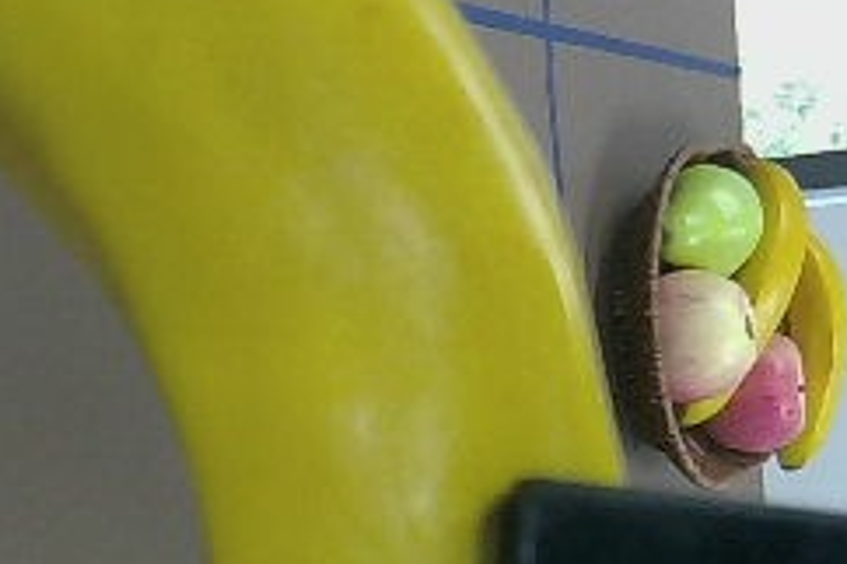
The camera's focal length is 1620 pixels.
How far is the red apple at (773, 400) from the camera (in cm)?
107.0
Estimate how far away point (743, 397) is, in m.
1.076
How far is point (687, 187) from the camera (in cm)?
103.4
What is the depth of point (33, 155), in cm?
13.0
